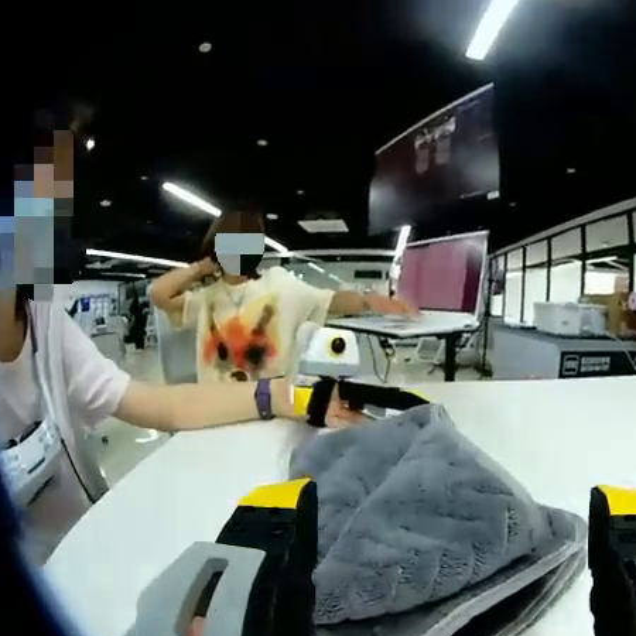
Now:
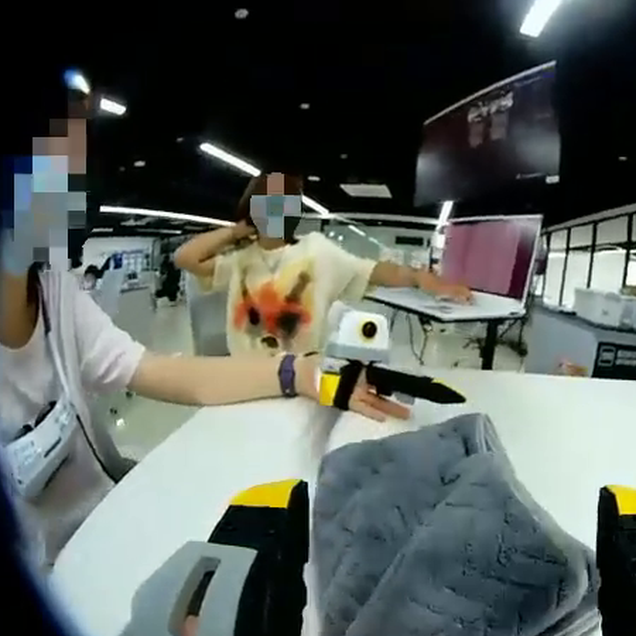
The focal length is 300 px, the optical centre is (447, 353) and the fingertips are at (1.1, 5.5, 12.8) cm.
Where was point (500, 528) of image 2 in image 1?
[445, 469]
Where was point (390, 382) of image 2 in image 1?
[361, 395]
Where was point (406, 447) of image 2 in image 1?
[372, 435]
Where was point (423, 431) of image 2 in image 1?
[383, 421]
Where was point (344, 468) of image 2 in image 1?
[314, 455]
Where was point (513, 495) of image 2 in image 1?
[458, 445]
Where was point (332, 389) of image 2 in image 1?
[305, 400]
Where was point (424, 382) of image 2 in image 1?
[392, 392]
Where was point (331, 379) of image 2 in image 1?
[304, 391]
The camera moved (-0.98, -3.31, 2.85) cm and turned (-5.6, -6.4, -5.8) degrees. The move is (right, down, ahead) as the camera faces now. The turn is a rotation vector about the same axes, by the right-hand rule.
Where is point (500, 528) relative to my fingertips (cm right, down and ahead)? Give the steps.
Match in image 1: (445, 469)
Lens distortion: too large to triangulate
Depth by eye ≈ 12.6 cm
Right of the camera ≈ 2.6 cm
Down from the camera ≈ 8.5 cm
Offset = (right, down, depth) - fingertips = (2.6, 8.5, 12.6) - (1.1, 5.5, 12.8) = (1.5, 3.0, -0.2) cm
Would closing now pinch that exact spot? no
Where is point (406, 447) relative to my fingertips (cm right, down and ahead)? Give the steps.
Match in image 1: (372, 435)
Lens distortion: small
Corrected for the turn = (372, 435) rotated by (5.6, 6.4, 5.8) degrees = (402, 397)
Disparity in y = 397 - 447 = -50 px
Pixels from centre = 397 - 353 = 44 px
Depth = (focal length · move down - pixels from centre · move ahead) / disparity = (300 · (-3.31) - 44 · 2.85) / (-50) = (-993 - 125.4) / (-50) = -1118.4 / (-50) = 22.4 cm
Right of the camera ≈ -3.2 cm
Down from the camera ≈ 7.3 cm
Offset = (right, down, depth) - fingertips = (-3.2, 7.3, 22.4) - (1.1, 5.5, 12.8) = (-4.3, 1.8, 9.6) cm
Would closing now pinch that exact spot? no
